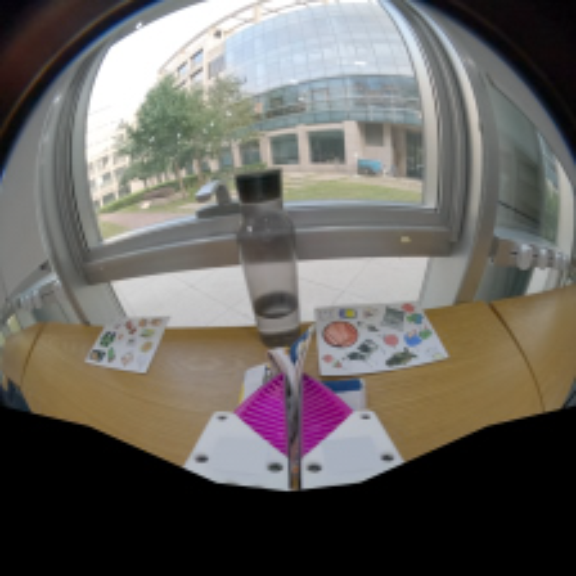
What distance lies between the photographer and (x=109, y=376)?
287 millimetres

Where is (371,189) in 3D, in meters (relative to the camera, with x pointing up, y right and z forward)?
(0.181, 0.153, 0.366)

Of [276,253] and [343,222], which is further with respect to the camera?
[343,222]

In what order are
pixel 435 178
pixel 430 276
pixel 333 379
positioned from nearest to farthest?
pixel 333 379, pixel 435 178, pixel 430 276

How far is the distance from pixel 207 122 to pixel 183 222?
0.637ft

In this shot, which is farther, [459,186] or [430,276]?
[430,276]

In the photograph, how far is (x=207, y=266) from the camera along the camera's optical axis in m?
0.41

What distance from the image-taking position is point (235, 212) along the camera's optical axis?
369 millimetres

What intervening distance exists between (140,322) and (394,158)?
24.27 inches

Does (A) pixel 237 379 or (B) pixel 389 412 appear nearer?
(B) pixel 389 412

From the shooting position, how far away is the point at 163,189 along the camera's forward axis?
0.36 m

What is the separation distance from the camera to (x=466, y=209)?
0.981 feet

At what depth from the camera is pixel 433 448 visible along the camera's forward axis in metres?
0.17

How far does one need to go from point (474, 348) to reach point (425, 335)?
10.6 cm

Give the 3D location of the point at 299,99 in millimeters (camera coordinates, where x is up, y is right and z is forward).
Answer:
(319, 19, 278)

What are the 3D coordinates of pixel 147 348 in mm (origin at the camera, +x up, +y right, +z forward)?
(-115, -264, 351)

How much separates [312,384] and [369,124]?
408 mm

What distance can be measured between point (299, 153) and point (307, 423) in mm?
382

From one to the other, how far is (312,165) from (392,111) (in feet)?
0.65

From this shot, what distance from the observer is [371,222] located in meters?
0.36

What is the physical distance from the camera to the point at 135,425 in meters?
0.22

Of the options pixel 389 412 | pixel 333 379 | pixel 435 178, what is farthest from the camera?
pixel 435 178

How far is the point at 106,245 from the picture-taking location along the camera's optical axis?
1.245 feet
